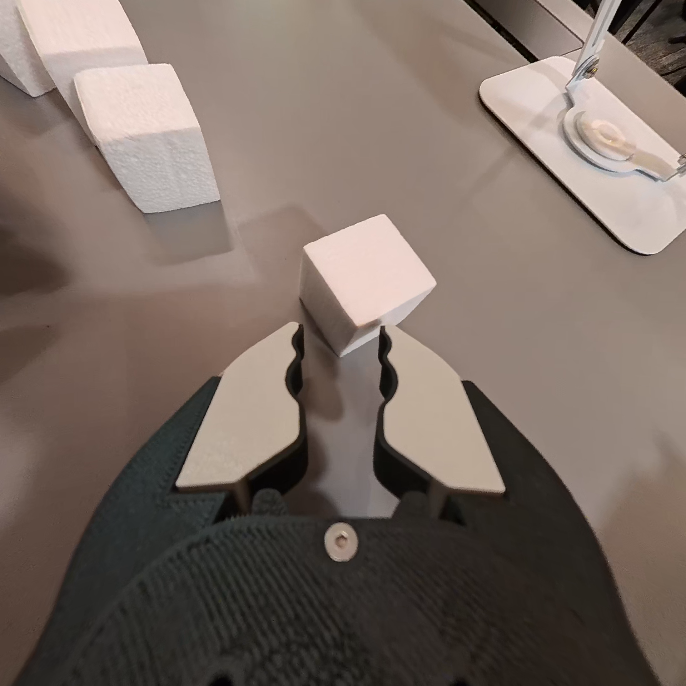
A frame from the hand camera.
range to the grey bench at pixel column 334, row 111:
23.8 centimetres
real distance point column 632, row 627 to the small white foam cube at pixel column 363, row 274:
23.3 centimetres
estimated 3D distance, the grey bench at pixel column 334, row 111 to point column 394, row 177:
7.8 centimetres
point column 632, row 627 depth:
15.2 centimetres
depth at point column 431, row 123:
25.5 centimetres
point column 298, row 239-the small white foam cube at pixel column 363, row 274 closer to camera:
the small white foam cube at pixel column 363, row 274
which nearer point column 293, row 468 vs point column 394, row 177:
point column 293, row 468
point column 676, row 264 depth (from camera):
25.2 centimetres
